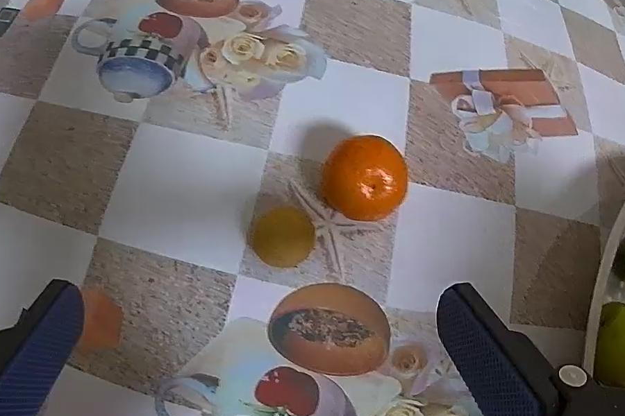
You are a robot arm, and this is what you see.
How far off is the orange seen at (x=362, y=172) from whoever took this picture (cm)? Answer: 17.0
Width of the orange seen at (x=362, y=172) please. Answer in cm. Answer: 3.6
